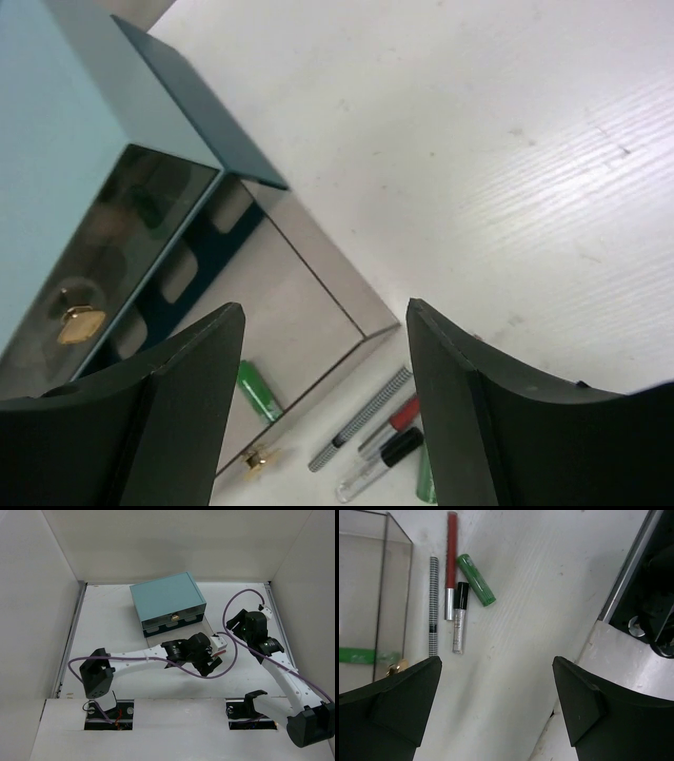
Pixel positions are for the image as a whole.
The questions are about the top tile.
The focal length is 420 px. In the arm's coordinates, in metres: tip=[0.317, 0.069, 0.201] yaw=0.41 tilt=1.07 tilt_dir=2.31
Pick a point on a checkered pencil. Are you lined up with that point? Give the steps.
Checkered pencil: at (363, 421)
Spot straight below the gripper: (458, 303)
Error right in the image ≈ -0.078 m
Error up in the image ≈ -0.094 m
Image right, in the arm's axes = (cos(yaw), sin(yaw)) = (cos(0.41), sin(0.41)) = (0.917, 0.399)
Image up, in the arm's axes = (-sin(yaw), cos(yaw)) = (-0.399, 0.917)
Move = error right × image right + error up × image up = -0.078 × (0.917, 0.399) + (-0.094) × (-0.399, 0.917) = (-0.034, -0.117) m
Goal = tip + move = (0.317, 0.069) + (-0.034, -0.117) = (0.283, -0.048) m
Distance to move = √((-0.034)² + (-0.117)²) = 0.122 m
Lined up (within 0.02 m)? 0.122 ≥ 0.02, so no
